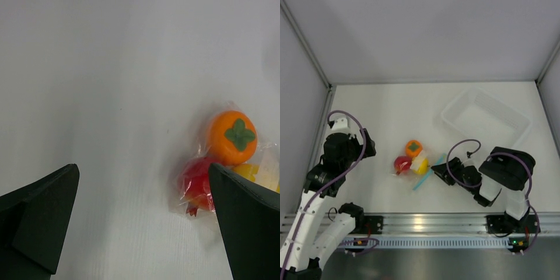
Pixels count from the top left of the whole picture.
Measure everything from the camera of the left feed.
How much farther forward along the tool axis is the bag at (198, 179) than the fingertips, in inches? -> About 3.4in, forward only.
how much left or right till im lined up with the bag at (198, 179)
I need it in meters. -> Probably 0.081m right.
